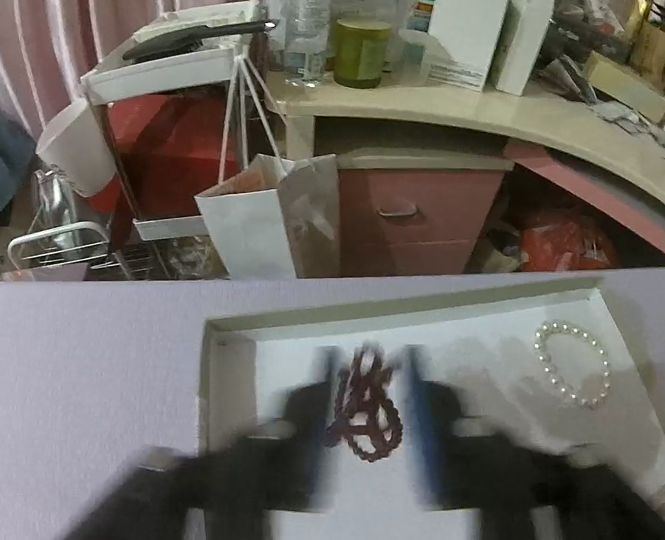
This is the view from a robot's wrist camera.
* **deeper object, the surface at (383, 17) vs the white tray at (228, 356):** The surface at (383, 17).
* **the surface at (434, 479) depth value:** 177 millimetres.
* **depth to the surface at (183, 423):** 195 millimetres.
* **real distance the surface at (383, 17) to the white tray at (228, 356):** 499 millimetres.
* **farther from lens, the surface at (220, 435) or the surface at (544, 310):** The surface at (544, 310).
